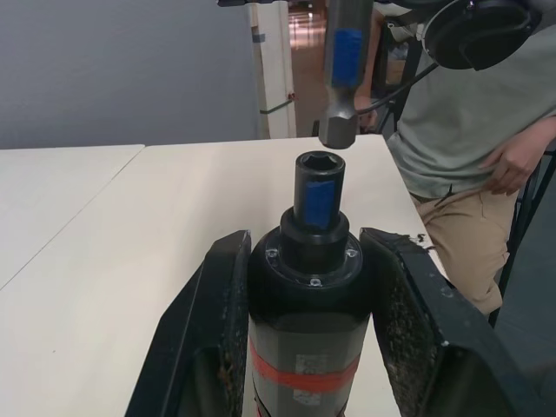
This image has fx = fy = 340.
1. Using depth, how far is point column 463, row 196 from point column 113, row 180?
Approx. 76.0 cm
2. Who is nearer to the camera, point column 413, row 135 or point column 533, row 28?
Point column 533, row 28
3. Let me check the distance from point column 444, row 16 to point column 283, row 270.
Approx. 22.7 cm
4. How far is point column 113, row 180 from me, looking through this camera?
Approx. 46.3 cm
